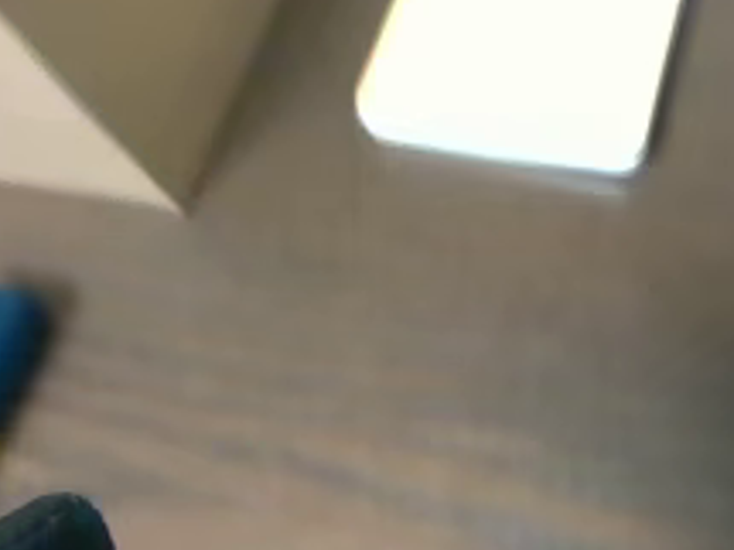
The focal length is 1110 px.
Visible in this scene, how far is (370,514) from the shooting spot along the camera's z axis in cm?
26.8

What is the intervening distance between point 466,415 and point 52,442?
102 mm

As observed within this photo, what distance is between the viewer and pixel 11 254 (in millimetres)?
328

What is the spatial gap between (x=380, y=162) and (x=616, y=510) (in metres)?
0.11

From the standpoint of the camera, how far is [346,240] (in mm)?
300

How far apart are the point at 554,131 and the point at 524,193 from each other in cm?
1.9

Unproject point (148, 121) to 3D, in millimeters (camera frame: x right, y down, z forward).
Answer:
(-53, -39, 295)

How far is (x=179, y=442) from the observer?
290mm

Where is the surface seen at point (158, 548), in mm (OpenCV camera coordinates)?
(-45, 62, 281)

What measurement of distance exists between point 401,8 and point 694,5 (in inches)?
3.27

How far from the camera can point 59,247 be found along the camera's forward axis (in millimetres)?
324

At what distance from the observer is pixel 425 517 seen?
264mm

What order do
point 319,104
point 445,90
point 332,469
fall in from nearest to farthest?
1. point 332,469
2. point 445,90
3. point 319,104

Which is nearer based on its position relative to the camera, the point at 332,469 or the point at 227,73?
the point at 332,469

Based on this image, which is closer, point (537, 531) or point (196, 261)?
point (537, 531)

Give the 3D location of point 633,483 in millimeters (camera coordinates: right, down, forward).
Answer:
(61, 48, 252)

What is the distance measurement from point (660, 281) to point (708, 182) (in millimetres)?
30

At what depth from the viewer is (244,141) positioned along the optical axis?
32.3cm

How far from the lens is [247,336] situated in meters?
0.30

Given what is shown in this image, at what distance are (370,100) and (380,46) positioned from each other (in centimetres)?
2.7

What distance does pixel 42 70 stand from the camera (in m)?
0.26

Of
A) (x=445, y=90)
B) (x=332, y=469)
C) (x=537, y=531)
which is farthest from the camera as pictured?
(x=445, y=90)
